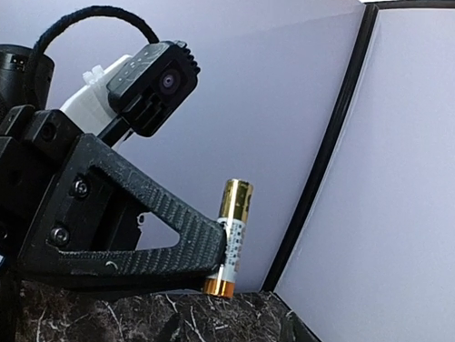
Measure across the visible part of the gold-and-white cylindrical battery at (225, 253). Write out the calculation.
Real span ≈ 4.2 cm
Opposite edges: (217, 296), (240, 180)
Span in pixels = sqrt((240 - 217)^2 + (296 - 180)^2) = 118 px
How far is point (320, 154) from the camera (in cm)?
89.4
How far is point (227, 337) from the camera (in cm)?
64.0
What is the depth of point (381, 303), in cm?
63.8
